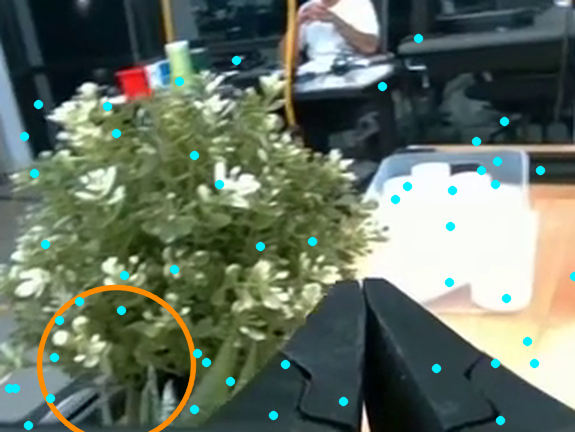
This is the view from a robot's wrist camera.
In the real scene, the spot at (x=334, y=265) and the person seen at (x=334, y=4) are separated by 307 centimetres, point to point.
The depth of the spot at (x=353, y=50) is 295 centimetres.
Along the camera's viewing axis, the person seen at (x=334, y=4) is 311 centimetres out.
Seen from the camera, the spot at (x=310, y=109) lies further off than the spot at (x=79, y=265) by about 203 centimetres.
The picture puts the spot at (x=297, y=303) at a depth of 24 centimetres.
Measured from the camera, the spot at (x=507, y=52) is 106 centimetres away.
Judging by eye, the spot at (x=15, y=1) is 435 centimetres from the camera.
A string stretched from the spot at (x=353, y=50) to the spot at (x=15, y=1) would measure 281 centimetres.
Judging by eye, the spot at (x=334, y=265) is 26 centimetres from the camera.
